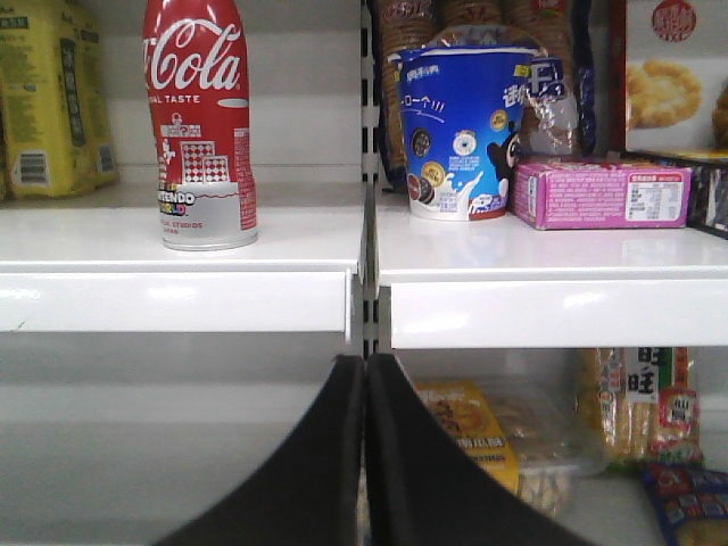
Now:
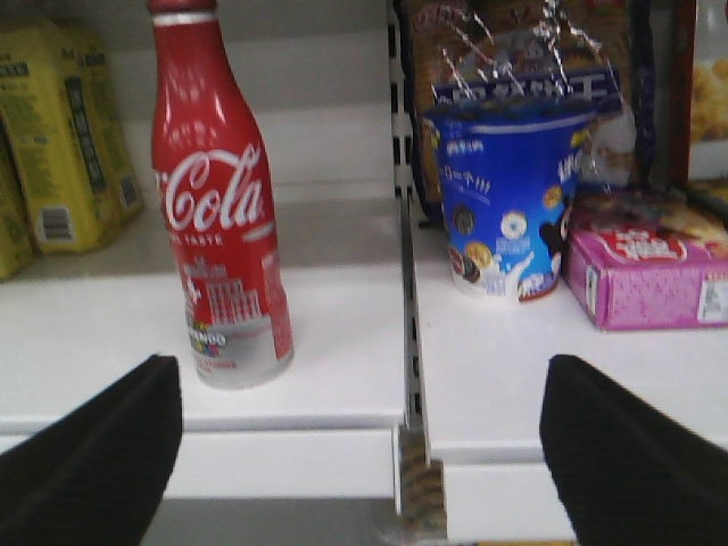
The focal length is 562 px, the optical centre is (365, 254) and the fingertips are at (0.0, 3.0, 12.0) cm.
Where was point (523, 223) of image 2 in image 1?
[473, 141]
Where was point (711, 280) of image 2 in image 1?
[635, 181]
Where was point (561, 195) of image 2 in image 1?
[507, 120]
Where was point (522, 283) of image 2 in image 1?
[472, 201]
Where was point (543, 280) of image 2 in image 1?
[491, 201]
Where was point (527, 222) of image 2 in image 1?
[476, 140]
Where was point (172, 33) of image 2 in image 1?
out of view
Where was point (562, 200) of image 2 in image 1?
[508, 126]
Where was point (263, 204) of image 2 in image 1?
[239, 77]
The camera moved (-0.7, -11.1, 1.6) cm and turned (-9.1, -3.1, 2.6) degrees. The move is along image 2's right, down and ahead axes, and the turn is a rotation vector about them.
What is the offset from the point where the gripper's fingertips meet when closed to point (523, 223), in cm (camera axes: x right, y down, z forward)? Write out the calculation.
Same point in image 1: (473, 141)
Lens distortion: small
With the camera's turn undone = (473, 141) rotated by (9.1, 3.1, -2.6) degrees = (503, 36)
Disparity in y = 36 - 223 = -187 px
Pixels from centre = 36 - 254 = -218 px
Depth = (focal length * move down - pixels from centre * move ahead) / disparity = (562 * (-11.1) - (-218) * 1.6) / (-187) = (-6238.2 - (-348.8)) / (-187) = -5889.4 / (-187) = 31.5 cm
Right of the camera = (x - centre x) * depth / focal length = (523 - 365) * 31.5 / 562 = 8.9 cm
Down from the camera = (y - centre y) * depth / focal length = (223 - 254) * 31.5 / 562 = -1.7 cm
Offset = (right, down, depth) - fingertips = (8.9, -1.7, 31.5) - (0.0, 3.0, 12.0) = (8.9, -4.7, 19.5) cm
Between the fingers? no
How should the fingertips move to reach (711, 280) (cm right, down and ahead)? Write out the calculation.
Same point in image 1: (635, 181)
Lens distortion: small
With the camera's turn undone = (635, 181) rotated by (9.1, 3.1, -2.6) degrees = (678, 70)
Disparity in y = 70 - 280 = -210 px
Pixels from centre = 70 - 254 = -184 px
Depth = (focal length * move down - pixels from centre * move ahead) / disparity = (562 * (-11.1) - (-184) * 1.6) / (-210) = (-6238.2 - (-294.4)) / (-210) = -5943.8 / (-210) = 28.3 cm
Right of the camera: about 17.2 cm
Down from the camera: about 1.3 cm
Offset = (right, down, depth) - fingertips = (17.2, 1.3, 28.3) - (0.0, 3.0, 12.0) = (17.2, -1.7, 16.3) cm
Between the fingers? no
